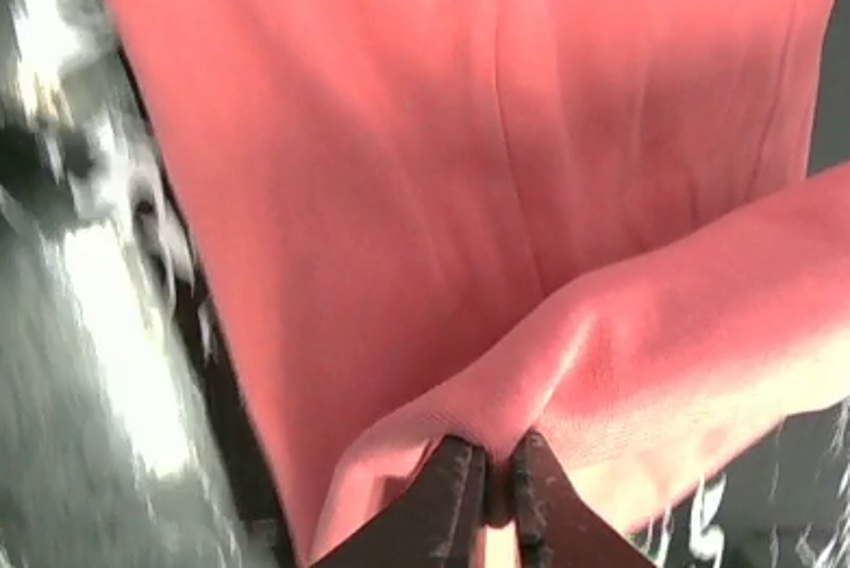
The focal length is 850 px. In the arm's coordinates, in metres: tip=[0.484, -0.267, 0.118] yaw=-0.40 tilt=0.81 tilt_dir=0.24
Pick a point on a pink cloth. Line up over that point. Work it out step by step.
Pink cloth: pixel (477, 62)
Spot straight below the gripper: (271, 295)
Offset right in the picture ~ 0.059 m
Offset up in the picture ~ 0.053 m
Picture right, in the arm's axes = (cos(yaw), sin(yaw)) = (cos(-0.40), sin(-0.40)) = (0.921, -0.389)
Picture up, in the arm's axes = (-sin(yaw), cos(yaw)) = (0.389, 0.921)
Move = offset right * picture right + offset up * picture up = 0.059 * (0.921, -0.389) + 0.053 * (0.389, 0.921) = (0.075, 0.026) m
New position = tip + move = (0.484, -0.267) + (0.075, 0.026) = (0.559, -0.241) m
Length of the move = sqrt(0.075**2 + 0.026**2) = 0.079 m
Lined up already (within 0.02 m)? 0.079 >= 0.02, so no
